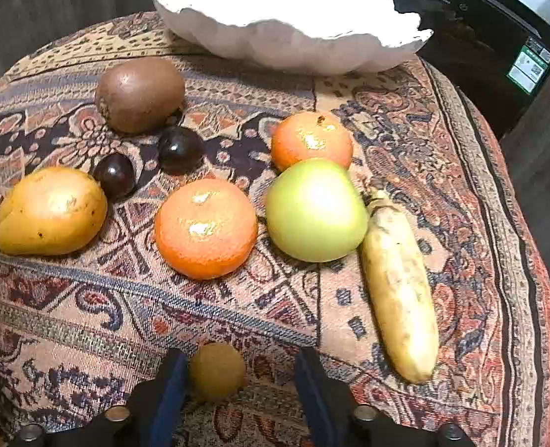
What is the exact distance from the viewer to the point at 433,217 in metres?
0.18

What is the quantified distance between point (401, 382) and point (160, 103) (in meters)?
0.21

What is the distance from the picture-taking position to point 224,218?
124 mm

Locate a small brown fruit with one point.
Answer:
(216, 371)

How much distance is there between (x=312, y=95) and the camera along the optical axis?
0.24 metres

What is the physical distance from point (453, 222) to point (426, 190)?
0.094 feet

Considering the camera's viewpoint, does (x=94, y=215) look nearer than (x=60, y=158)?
Yes

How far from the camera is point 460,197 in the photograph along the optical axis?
19.9 centimetres

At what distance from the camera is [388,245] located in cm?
14.0

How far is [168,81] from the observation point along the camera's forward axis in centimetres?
17.8

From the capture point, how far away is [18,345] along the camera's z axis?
0.10 meters

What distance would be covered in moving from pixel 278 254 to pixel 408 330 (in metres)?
0.07

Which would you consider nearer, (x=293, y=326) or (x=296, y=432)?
(x=296, y=432)

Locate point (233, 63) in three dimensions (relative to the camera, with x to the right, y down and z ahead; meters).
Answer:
(-0.034, -0.154, 0.262)

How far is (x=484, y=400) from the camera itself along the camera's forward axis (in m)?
0.12

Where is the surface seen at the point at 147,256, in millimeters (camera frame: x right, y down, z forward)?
(-64, 15, 143)

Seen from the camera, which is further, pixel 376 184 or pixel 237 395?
pixel 376 184

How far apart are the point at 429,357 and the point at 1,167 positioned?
0.994 feet
